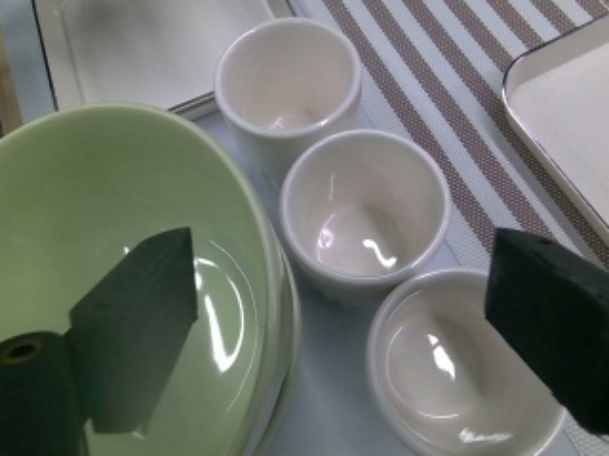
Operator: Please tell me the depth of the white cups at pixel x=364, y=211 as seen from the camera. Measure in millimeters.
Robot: about 213 mm
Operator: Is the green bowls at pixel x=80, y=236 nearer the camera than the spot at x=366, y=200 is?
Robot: yes
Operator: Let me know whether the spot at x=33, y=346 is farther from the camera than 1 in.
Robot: yes
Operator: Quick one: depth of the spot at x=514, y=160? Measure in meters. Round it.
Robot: about 0.22 m
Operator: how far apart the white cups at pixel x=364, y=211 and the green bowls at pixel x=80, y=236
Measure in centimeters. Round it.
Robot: about 13 cm
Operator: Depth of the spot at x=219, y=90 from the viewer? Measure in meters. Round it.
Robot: about 0.18 m
